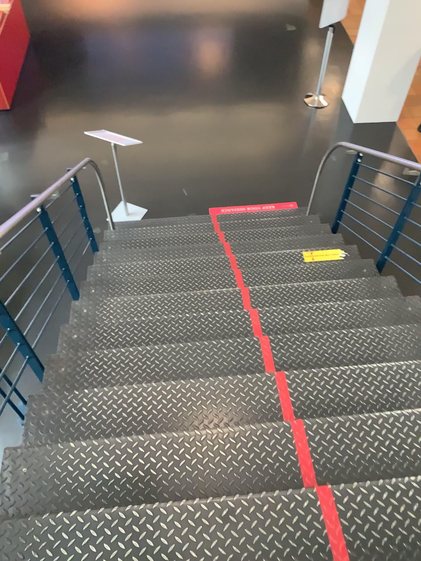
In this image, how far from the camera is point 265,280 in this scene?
3.27 m

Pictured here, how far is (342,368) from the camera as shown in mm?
2258

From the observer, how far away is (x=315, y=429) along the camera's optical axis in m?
1.86

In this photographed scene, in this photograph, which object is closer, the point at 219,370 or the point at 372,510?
the point at 372,510

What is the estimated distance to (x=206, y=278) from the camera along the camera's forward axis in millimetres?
3414

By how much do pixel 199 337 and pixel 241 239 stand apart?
1.77m

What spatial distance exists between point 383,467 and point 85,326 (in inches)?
70.2

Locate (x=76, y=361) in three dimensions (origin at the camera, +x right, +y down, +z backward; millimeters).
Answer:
(-691, 452, -2432)

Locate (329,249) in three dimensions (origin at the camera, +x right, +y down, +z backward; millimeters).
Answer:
(973, -203, -3811)

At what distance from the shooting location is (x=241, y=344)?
8.25 ft

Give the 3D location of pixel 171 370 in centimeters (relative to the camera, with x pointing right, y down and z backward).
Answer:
(-19, 48, -232)

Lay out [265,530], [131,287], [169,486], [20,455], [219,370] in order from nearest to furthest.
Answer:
[265,530] → [169,486] → [20,455] → [219,370] → [131,287]

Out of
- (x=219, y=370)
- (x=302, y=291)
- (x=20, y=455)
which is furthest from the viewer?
(x=302, y=291)

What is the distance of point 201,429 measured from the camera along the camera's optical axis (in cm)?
189

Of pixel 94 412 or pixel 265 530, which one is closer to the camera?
pixel 265 530

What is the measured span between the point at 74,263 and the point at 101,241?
55cm

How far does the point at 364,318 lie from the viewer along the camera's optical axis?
9.00 feet

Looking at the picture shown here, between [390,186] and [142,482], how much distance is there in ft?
8.44

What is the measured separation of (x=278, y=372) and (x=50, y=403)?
1.05 m

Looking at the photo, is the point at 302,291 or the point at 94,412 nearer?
the point at 94,412

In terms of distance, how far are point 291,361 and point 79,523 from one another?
1229mm

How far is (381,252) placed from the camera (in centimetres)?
331

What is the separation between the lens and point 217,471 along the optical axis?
1696 mm
